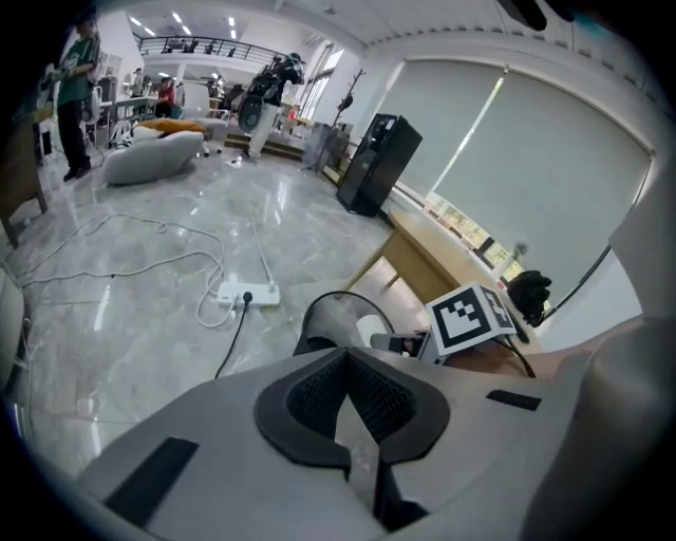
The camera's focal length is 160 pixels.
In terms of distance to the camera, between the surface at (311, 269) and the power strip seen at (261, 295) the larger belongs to the surface at (311, 269).
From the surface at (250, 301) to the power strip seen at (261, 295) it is 48 millimetres.
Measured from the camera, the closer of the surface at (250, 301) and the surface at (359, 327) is the surface at (359, 327).
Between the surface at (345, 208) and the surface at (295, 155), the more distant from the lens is the surface at (295, 155).
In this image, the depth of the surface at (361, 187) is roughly 1461 millimetres.
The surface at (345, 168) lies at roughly 2300 millimetres from the camera.
